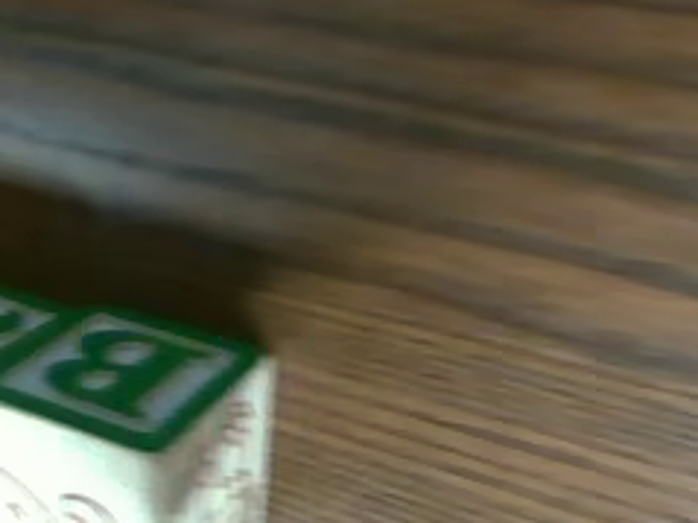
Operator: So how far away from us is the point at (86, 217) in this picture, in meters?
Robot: 0.132 meters.
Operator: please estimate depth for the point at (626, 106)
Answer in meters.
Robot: 0.101 meters.
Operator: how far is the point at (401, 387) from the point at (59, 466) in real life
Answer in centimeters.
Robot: 4.4 centimeters.
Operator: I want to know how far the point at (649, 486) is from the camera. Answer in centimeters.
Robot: 11.4 centimeters.
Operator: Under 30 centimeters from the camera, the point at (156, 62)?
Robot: Yes.
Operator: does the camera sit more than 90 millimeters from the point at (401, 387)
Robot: Yes.
